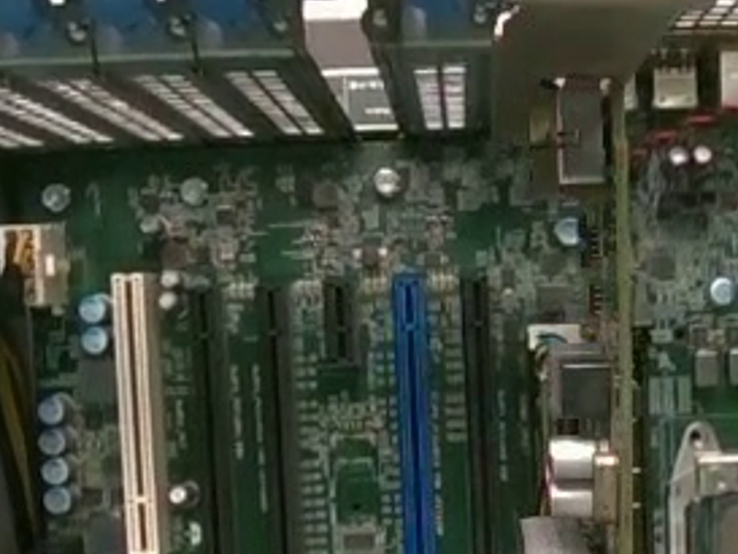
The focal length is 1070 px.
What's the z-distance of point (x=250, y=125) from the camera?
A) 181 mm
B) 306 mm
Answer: B) 306 mm
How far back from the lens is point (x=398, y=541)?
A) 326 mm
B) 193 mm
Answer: A) 326 mm
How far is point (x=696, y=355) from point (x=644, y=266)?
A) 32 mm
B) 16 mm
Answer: A) 32 mm
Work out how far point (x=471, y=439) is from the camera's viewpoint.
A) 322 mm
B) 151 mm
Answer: A) 322 mm
